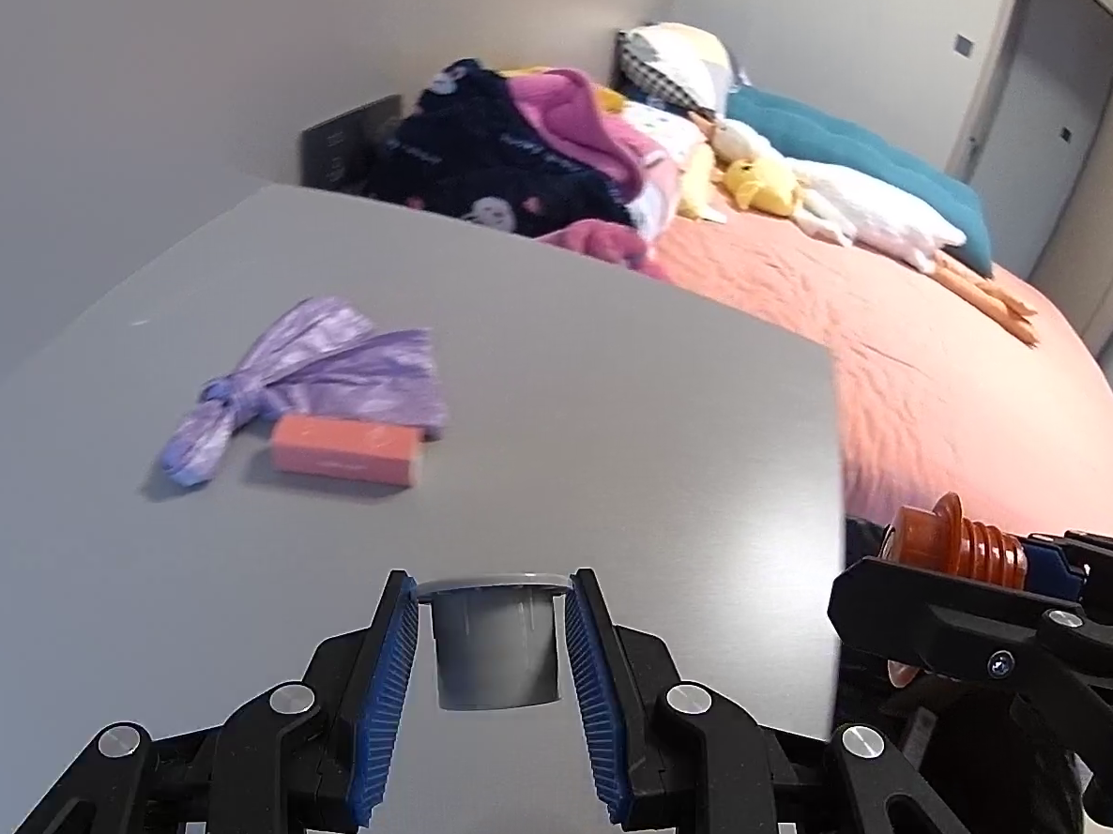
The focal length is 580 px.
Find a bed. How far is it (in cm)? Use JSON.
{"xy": [963, 388], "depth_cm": 88.6}
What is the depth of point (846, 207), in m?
1.223
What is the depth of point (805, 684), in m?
0.212
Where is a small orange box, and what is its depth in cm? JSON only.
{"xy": [344, 445], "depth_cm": 24.8}
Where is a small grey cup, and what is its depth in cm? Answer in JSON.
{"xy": [496, 652], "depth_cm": 10.5}
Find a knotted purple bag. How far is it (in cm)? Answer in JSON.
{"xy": [315, 382], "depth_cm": 28.5}
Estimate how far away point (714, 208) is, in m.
1.211
